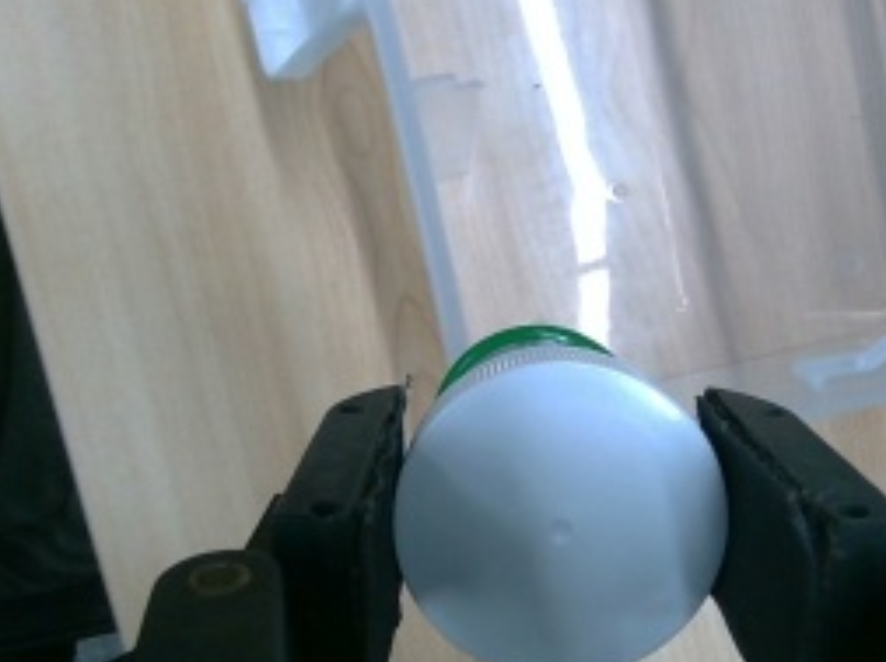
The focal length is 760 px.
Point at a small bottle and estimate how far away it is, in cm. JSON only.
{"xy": [562, 513], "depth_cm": 8.8}
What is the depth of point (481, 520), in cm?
8.9
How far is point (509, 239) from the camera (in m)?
0.277
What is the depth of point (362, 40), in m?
0.271
